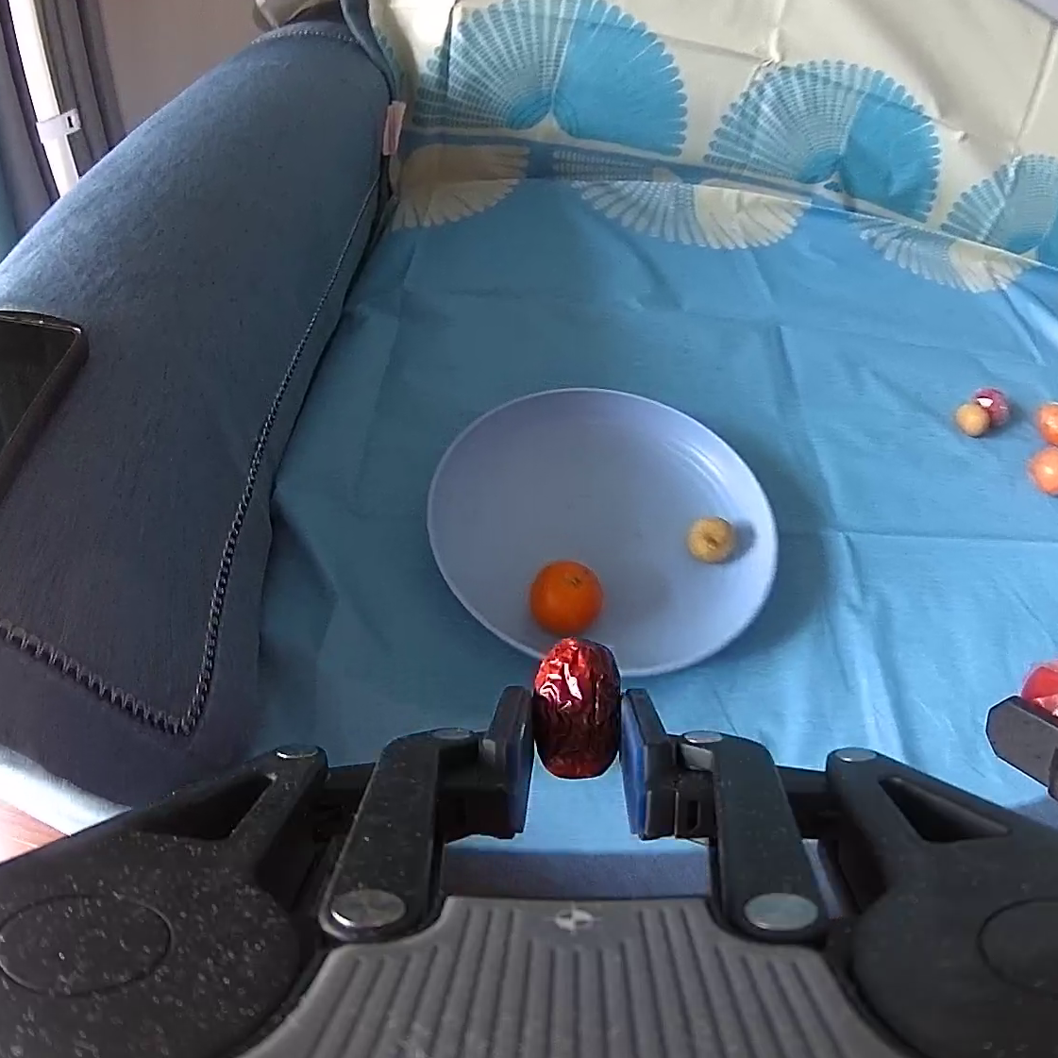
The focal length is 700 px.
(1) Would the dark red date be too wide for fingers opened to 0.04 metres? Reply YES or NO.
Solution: NO.
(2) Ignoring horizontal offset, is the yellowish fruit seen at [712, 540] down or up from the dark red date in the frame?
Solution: Up.
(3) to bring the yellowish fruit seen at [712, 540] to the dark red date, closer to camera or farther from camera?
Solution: Closer.
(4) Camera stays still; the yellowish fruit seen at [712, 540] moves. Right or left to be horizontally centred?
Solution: Left.
